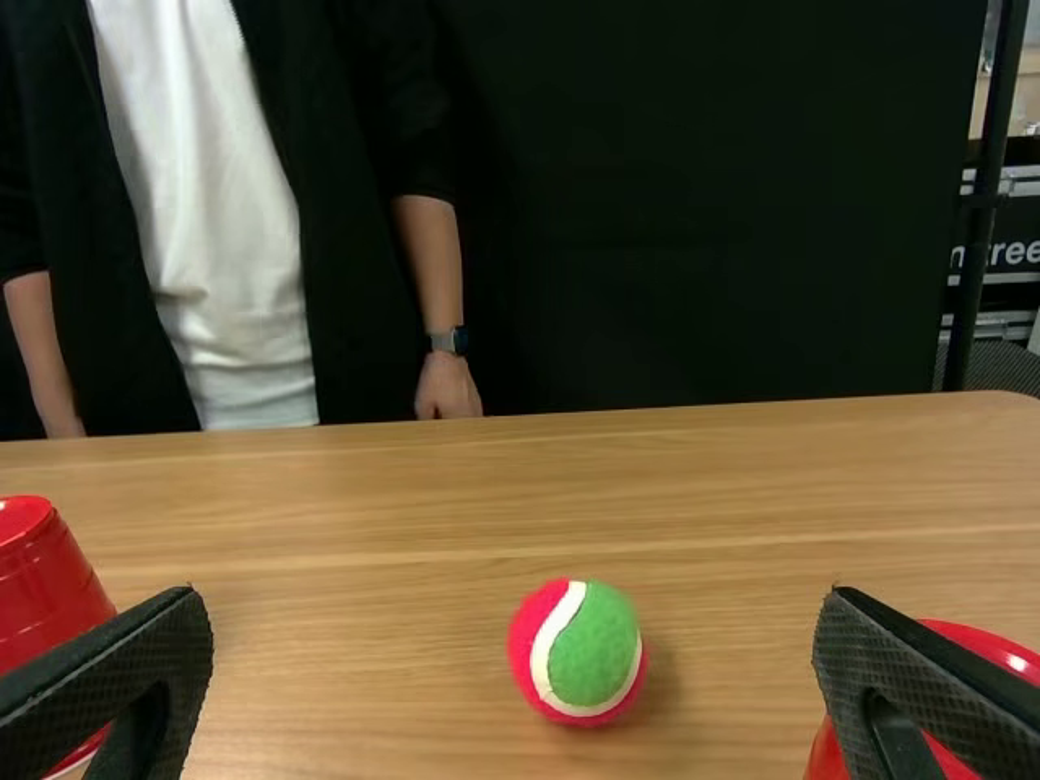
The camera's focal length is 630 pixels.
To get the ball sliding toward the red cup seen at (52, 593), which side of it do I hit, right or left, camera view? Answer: right
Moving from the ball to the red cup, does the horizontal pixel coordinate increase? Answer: no
